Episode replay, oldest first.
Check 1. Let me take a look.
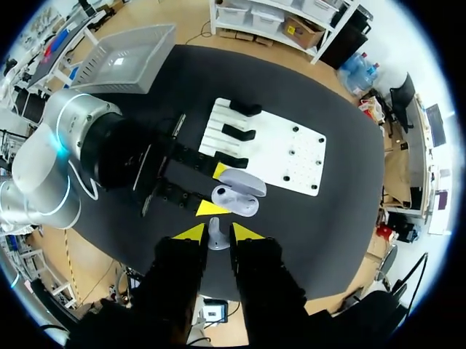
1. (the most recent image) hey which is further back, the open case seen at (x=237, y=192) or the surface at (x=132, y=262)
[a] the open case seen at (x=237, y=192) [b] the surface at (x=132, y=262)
b
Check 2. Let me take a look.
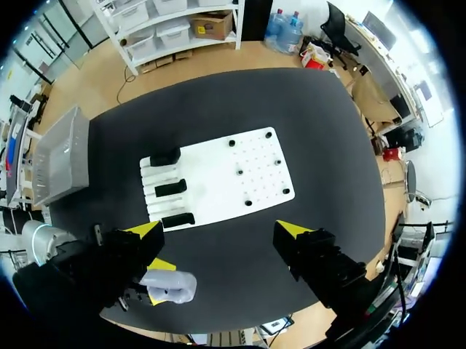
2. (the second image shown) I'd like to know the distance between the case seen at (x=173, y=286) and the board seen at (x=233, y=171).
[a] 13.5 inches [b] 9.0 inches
b
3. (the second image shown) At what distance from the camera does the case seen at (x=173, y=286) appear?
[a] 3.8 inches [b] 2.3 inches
a
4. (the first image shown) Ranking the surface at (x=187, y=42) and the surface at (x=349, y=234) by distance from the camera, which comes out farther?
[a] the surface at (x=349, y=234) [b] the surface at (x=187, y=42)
b
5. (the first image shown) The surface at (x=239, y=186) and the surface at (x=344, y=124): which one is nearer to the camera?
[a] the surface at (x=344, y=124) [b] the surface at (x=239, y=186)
b
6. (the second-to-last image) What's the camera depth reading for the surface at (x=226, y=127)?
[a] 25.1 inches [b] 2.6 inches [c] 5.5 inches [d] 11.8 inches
d
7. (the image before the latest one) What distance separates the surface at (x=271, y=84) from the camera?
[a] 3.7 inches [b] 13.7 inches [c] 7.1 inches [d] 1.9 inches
b
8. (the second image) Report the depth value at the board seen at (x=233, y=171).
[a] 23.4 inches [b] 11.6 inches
b
